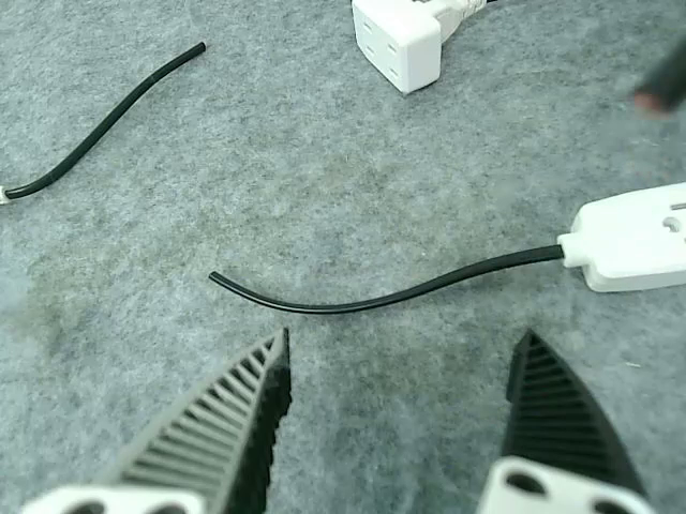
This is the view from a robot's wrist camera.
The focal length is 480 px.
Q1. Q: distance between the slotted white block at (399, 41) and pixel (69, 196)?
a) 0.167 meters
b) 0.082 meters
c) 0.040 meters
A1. a

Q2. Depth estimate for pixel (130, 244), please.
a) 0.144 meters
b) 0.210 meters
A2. b

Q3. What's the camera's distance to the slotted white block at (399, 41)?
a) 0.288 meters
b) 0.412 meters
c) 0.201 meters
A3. c

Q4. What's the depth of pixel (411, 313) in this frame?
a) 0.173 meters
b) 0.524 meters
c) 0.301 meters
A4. a

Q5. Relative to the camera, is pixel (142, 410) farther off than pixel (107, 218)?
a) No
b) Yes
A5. a

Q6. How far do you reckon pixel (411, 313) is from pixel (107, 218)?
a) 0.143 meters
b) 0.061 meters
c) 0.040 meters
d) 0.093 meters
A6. a

